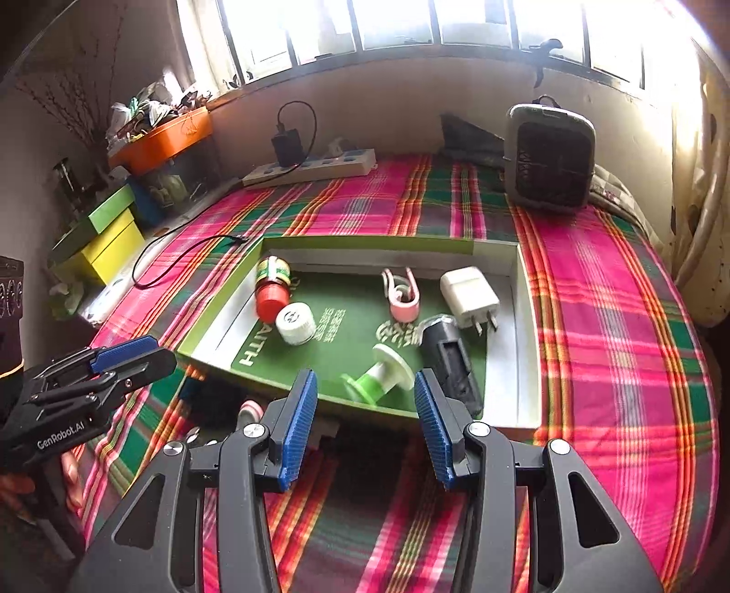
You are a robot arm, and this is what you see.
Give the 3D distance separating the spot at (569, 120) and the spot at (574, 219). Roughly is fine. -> 5 in
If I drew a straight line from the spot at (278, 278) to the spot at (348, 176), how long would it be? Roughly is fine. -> 11 in
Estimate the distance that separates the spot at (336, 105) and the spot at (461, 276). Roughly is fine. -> 18 in
